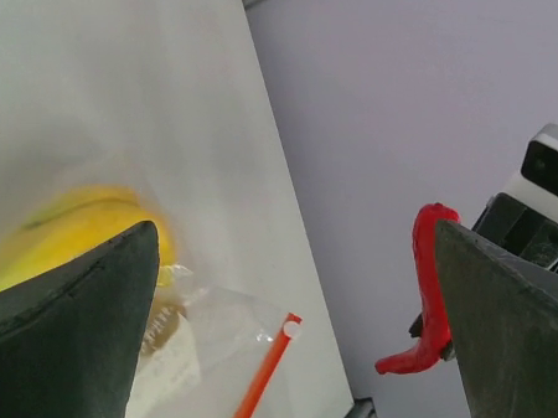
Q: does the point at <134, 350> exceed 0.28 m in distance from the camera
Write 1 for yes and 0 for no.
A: 0
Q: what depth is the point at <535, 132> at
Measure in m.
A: 0.667
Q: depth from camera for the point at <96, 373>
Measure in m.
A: 0.108
